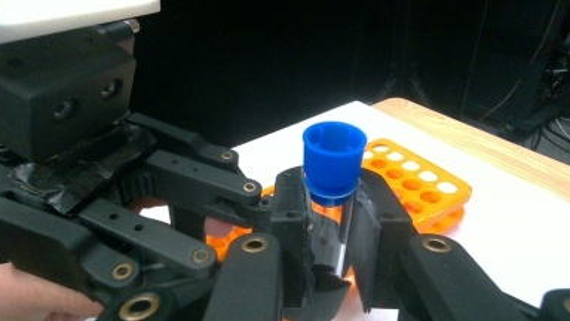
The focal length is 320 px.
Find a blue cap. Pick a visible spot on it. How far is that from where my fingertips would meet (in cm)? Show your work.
Where the fingertips would meet: pixel (320, 196), depth ≈ 11.2 cm
Blue cap: pixel (336, 140), depth ≈ 7.3 cm
Forward = object depth − fingertip depth = 7.3 − 11.2 = -3.9 cm
Right of the fingertips ≈ 0.1 cm
Down from the fingertips ≈ -1.5 cm
Straight-line distance = √(forward² + right² + down²) = √((-3.9)² + 0.1² + (-1.5)²) = 4.2 cm
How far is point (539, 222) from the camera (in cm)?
31.6
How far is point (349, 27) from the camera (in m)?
1.310
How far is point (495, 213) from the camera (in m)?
0.331
